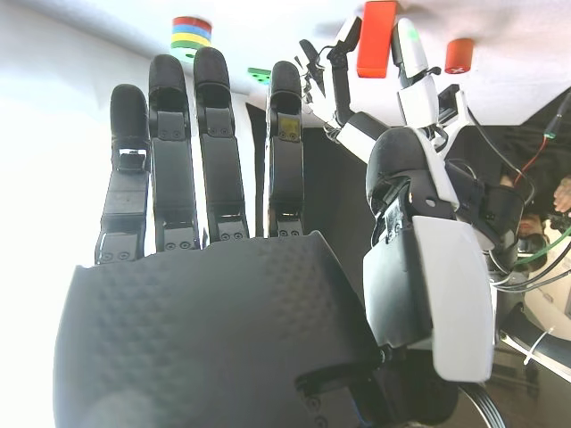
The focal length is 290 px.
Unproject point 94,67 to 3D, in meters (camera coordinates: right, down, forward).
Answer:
(-0.272, -0.229, 0.384)

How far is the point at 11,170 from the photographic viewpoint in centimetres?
31.8

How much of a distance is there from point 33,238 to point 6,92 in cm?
17.5

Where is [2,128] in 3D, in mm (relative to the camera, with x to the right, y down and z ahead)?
(-331, -117, 309)

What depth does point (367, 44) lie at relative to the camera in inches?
10.96

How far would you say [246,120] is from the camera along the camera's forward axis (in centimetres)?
61.3

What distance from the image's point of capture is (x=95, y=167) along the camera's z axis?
38.7 cm

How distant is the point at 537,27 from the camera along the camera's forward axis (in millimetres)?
276

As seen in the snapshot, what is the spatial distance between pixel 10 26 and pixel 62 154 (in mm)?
158

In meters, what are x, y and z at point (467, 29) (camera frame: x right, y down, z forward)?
(0.200, -0.221, 0.298)

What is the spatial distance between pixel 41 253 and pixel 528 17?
2.001ft

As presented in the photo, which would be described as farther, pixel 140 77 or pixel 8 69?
pixel 140 77

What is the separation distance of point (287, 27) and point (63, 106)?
0.999ft

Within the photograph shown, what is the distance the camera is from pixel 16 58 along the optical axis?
1.031ft

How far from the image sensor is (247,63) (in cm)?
45.9

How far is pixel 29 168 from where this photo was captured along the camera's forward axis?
33.1 centimetres

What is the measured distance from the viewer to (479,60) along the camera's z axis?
359 mm

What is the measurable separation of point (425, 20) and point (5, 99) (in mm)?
483

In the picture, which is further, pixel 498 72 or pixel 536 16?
pixel 498 72

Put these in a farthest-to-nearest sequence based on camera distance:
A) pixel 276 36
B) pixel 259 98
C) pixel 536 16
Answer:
pixel 259 98, pixel 276 36, pixel 536 16

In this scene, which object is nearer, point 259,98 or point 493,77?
point 493,77

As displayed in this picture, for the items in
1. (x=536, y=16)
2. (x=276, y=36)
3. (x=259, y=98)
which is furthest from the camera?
(x=259, y=98)

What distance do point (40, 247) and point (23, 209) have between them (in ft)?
0.167
